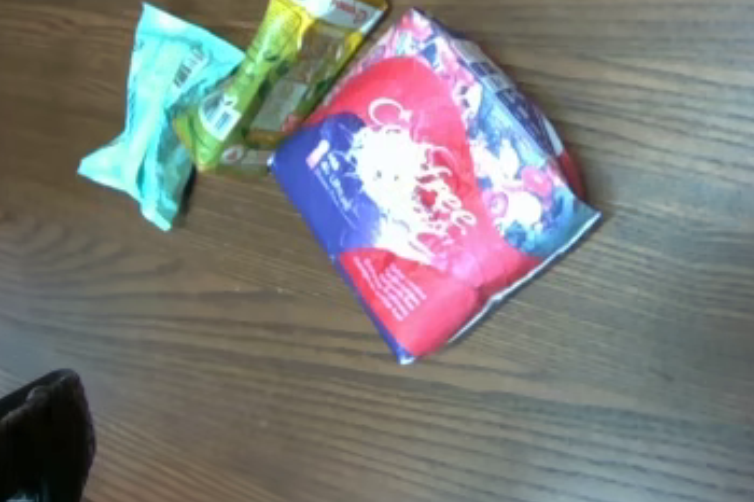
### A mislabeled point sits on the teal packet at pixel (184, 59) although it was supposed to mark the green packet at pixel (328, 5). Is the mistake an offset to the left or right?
left

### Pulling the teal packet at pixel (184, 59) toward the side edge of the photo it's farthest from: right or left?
right

